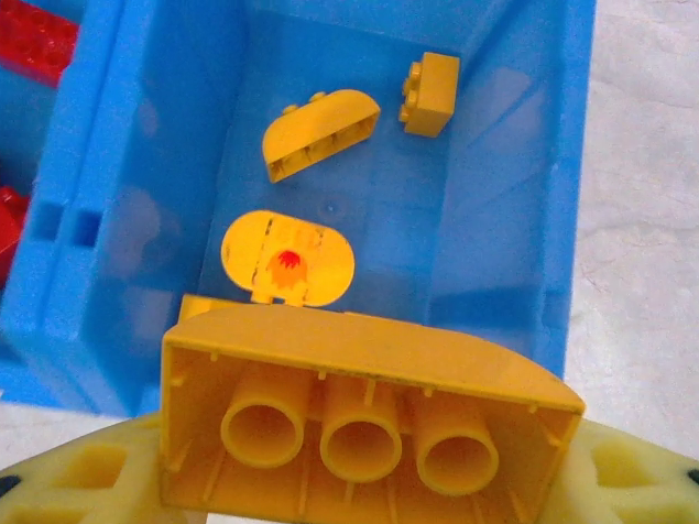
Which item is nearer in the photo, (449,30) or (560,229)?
(560,229)

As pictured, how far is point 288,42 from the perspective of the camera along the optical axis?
250 millimetres

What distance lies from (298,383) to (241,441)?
0.040ft

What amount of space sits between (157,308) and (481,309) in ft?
0.436

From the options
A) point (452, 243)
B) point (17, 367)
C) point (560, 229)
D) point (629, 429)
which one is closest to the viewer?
point (560, 229)

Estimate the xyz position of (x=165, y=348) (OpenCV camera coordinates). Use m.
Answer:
(-0.026, 0.012, 0.061)

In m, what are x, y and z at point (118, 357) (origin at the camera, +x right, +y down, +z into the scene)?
(-0.078, 0.032, 0.144)

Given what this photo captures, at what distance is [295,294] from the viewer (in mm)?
203

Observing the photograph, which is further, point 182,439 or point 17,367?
point 17,367

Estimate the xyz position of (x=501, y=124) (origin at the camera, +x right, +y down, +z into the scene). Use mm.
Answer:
(67, -61, 192)

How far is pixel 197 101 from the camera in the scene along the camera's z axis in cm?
18.0

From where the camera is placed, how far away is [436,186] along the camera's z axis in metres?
0.249

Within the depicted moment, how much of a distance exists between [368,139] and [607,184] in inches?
5.94

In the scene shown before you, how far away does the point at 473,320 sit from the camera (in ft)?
0.612

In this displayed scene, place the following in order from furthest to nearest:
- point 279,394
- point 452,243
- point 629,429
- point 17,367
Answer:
point 629,429
point 452,243
point 17,367
point 279,394

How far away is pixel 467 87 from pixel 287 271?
0.459 feet

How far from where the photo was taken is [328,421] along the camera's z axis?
0.063 m

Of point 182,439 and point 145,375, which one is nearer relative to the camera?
point 182,439

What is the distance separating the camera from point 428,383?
0.061 m

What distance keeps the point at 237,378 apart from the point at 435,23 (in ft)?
0.754

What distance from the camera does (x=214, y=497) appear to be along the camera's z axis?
0.225 ft

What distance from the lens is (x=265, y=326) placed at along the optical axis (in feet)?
0.235

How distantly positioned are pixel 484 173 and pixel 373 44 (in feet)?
0.367
